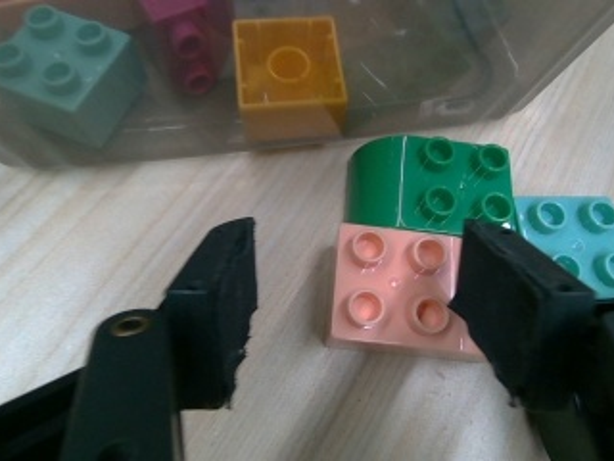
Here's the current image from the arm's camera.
I want the one farther from the camera, the surface at 528,267 or the green block seen at 425,183.
a) the surface at 528,267
b) the green block seen at 425,183
Answer: b) the green block seen at 425,183
Work out which of the surface at 129,27 and the light teal block seen at 576,239 is closer to the camera.
a) the light teal block seen at 576,239
b) the surface at 129,27
Answer: b) the surface at 129,27
Which is closest to the camera between the surface at 444,127 and the pink block seen at 396,292?
a) the surface at 444,127
b) the pink block seen at 396,292
Answer: b) the pink block seen at 396,292
Who is nearer to the camera, the surface at 196,419 or the surface at 574,335?
a) the surface at 574,335
b) the surface at 196,419
Answer: a) the surface at 574,335
Estimate how far from the lens the surface at 338,329 is.
a) 4.9 centimetres
b) 10.6 centimetres
Answer: b) 10.6 centimetres
distance camera the surface at 459,33
a) 47.9 centimetres
b) 22.1 centimetres
c) 10.2 centimetres
d) 4.7 centimetres
Answer: c) 10.2 centimetres
How far apart are the light teal block seen at 576,239 and the pink block seen at 396,292 in real space, point to point?
a) 12.4 centimetres
b) 5.8 centimetres
Answer: b) 5.8 centimetres
